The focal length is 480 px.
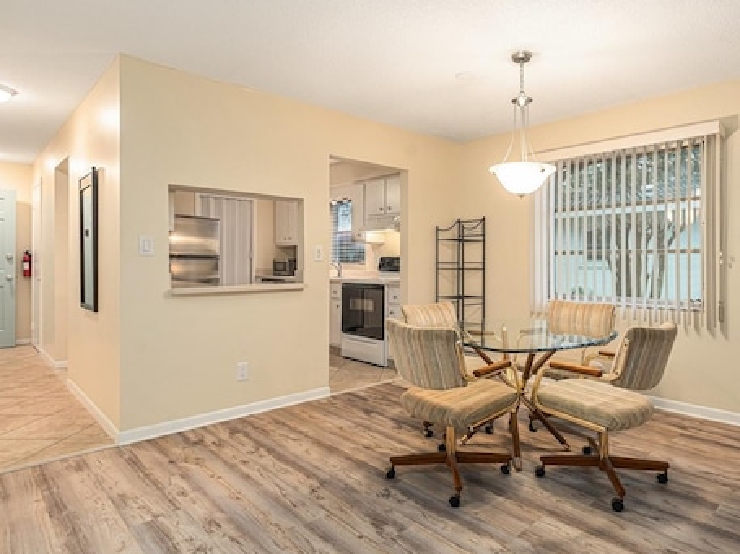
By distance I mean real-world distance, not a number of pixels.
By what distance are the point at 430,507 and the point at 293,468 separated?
2.85ft

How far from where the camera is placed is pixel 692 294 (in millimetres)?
3342

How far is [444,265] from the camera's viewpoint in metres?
5.13

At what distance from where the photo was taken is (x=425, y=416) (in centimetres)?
248

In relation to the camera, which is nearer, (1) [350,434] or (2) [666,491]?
(2) [666,491]

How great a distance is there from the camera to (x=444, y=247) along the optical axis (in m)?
5.14

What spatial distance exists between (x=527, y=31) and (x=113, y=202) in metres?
2.85

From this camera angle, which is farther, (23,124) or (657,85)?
(23,124)

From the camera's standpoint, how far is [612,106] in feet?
12.2

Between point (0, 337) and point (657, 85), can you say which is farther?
point (0, 337)

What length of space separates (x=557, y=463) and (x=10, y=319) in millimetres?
7325

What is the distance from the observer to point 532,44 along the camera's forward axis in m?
2.72

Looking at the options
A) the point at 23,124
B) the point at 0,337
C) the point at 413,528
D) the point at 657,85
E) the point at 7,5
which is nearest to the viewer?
the point at 413,528

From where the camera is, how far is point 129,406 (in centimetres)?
330

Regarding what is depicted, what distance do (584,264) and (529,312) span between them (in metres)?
0.74

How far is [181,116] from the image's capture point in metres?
3.42

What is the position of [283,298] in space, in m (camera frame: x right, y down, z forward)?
(-0.67, 0.16, 3.98)

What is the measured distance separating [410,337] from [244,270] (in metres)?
4.74

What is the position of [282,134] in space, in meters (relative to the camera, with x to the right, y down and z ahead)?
(-0.68, -1.15, 3.89)

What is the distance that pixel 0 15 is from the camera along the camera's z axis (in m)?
2.76

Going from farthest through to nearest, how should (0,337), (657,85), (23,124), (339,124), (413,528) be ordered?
(0,337) > (23,124) > (339,124) > (657,85) > (413,528)

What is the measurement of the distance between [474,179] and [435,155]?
49cm

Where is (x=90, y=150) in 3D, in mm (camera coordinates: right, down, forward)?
(-2132, -992, 3950)
